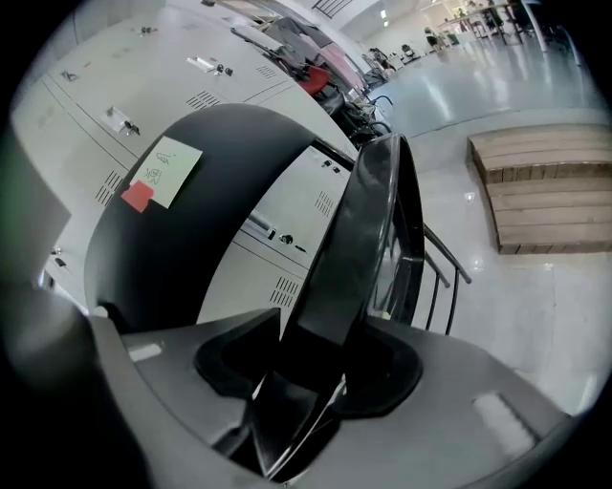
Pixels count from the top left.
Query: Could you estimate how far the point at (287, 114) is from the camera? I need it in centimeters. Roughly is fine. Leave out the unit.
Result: 37
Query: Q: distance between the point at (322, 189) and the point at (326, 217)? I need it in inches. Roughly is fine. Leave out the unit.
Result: 4
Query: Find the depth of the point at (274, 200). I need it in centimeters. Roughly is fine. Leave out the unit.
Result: 34
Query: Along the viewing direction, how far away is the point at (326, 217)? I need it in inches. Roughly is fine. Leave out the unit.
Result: 18
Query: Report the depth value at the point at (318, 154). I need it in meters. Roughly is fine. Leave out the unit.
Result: 0.44
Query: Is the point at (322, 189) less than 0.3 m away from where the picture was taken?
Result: no
